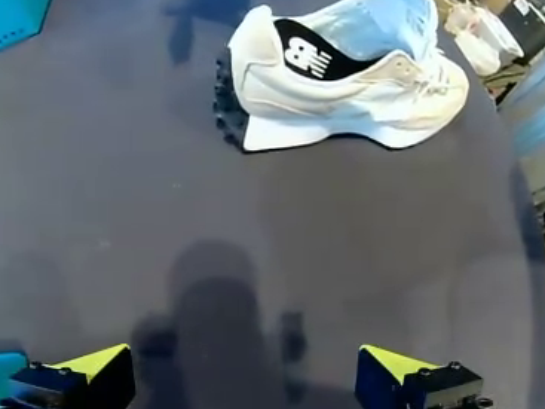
From where the picture was taken, the spot at (187,402) is about twenty-one centimetres away.
The distance separating the spot at (452,359) and the spot at (413,42) is roughly thirty centimetres.
The spot at (144,310) is at a depth of twenty-three centimetres.
